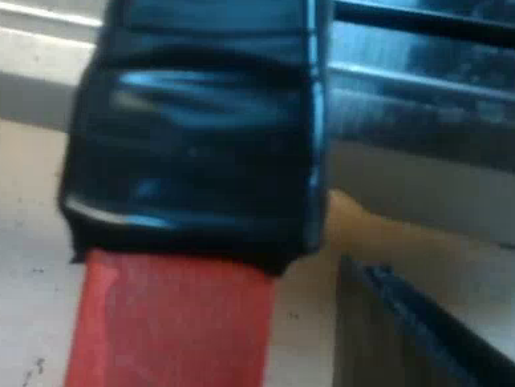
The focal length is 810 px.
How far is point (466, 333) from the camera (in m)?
0.093
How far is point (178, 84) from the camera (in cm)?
8.3
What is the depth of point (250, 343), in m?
0.082
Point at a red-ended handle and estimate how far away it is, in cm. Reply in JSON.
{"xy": [169, 367], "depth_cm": 8.2}
